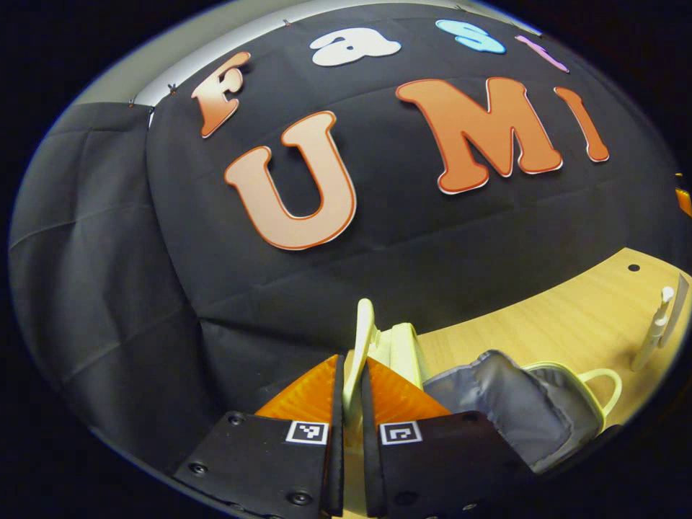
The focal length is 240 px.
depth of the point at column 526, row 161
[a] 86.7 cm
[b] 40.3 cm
b
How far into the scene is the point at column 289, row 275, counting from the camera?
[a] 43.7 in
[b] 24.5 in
b
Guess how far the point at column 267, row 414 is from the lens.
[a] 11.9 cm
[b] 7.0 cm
b
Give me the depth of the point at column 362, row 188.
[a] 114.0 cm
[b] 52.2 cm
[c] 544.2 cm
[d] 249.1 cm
b
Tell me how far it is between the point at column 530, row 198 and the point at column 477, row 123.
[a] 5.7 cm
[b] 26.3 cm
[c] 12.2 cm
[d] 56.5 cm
b
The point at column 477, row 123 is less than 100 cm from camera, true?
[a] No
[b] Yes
b
